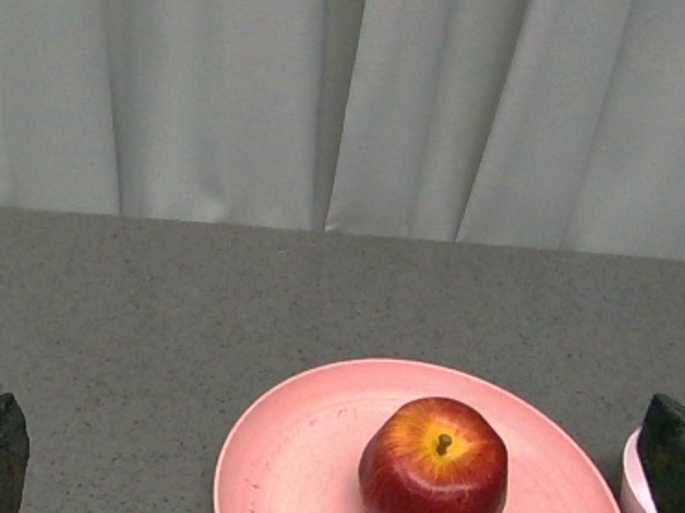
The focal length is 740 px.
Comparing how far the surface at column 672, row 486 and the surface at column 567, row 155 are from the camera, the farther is the surface at column 567, row 155.
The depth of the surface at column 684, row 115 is 0.672 meters.
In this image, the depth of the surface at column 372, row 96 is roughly 0.642 meters.
